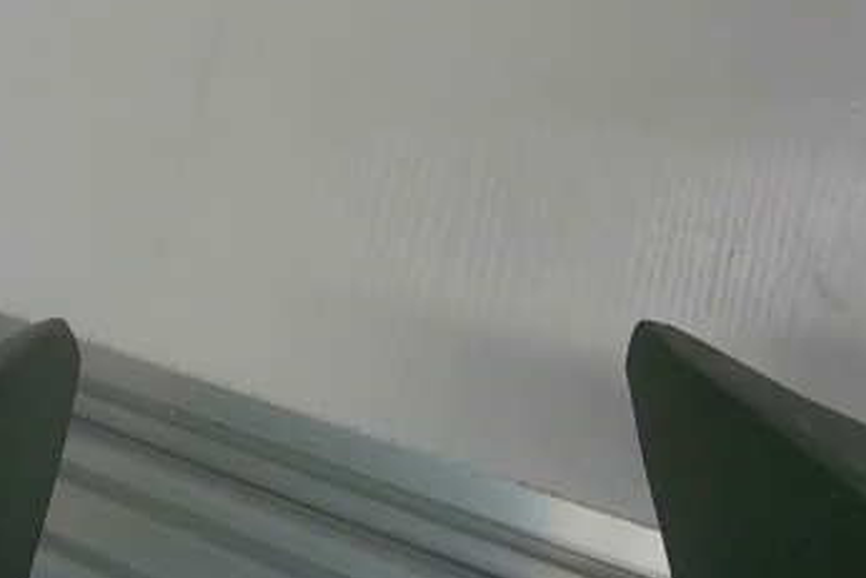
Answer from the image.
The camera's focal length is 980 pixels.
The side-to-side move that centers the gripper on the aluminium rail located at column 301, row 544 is 1.7 centimeters to the left.
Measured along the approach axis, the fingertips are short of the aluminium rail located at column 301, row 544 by 5.4 centimeters.
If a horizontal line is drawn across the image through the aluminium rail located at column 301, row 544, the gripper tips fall above it.
